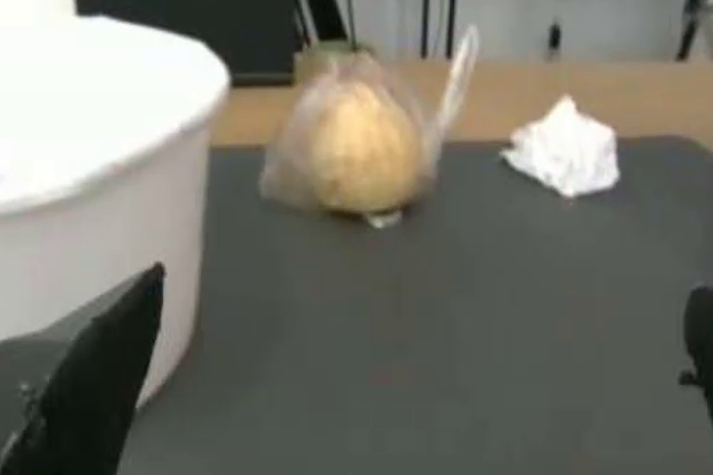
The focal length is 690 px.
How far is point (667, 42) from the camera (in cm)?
366.2
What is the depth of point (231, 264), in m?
0.385
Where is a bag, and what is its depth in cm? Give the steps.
Pixel: (357, 146)
Edge pixels: (305, 87), (443, 140)
Size in pixels = √((443 - 305)² + (140 - 87)²) = 148 px
True size ≈ 9.5 cm
Distance from the camera = focal length · true size / size in pixels = 690 · 9.5 / 148 = 44.3 cm
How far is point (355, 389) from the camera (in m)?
0.301
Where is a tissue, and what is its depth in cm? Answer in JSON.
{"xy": [564, 149], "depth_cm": 49.0}
